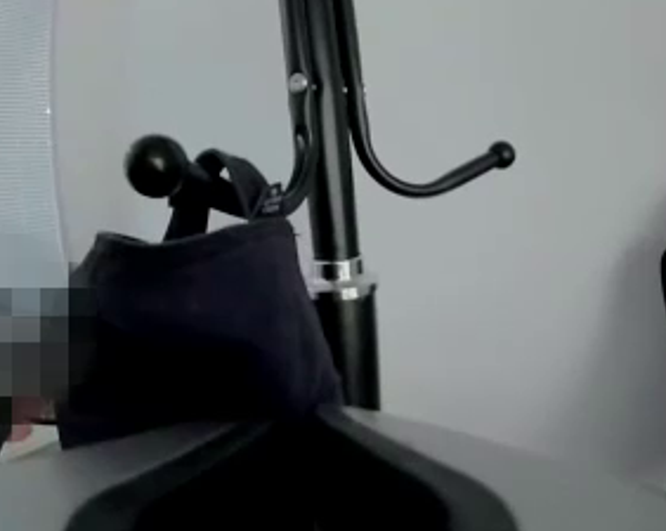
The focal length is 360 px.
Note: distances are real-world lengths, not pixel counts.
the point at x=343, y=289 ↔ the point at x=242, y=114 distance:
98.7 cm.
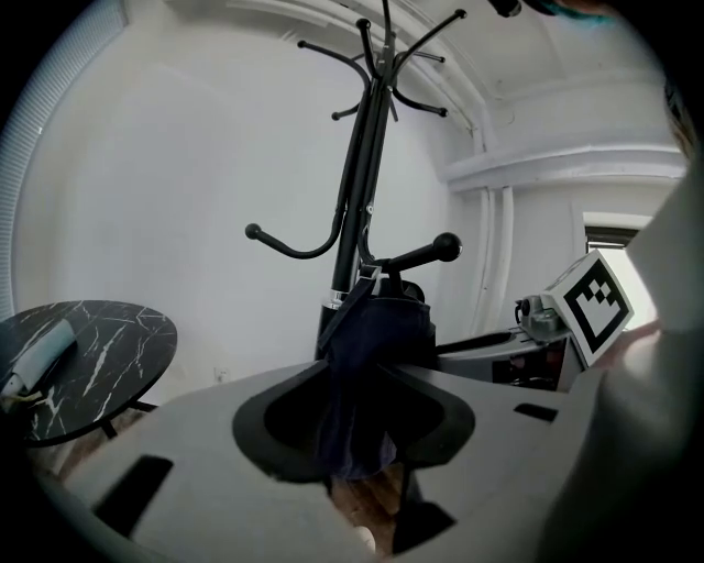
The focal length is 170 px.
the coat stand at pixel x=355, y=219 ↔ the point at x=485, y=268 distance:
142.0 cm.
